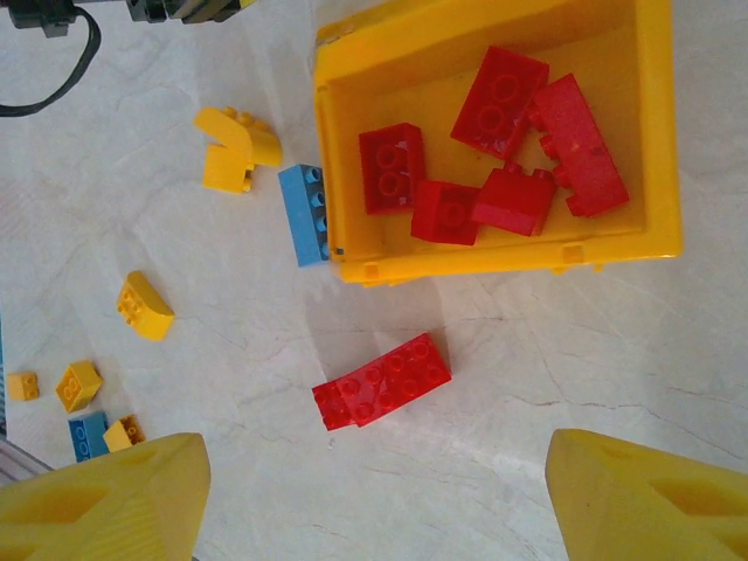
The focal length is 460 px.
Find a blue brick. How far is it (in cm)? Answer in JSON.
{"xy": [306, 214], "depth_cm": 29.0}
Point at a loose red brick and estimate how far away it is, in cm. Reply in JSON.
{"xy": [382, 381], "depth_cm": 27.3}
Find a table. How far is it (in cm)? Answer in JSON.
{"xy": [525, 386], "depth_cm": 26.4}
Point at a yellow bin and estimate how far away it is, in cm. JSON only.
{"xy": [503, 251], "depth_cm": 18.7}
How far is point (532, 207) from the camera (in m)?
0.224
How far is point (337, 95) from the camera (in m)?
0.260
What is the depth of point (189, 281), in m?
0.397
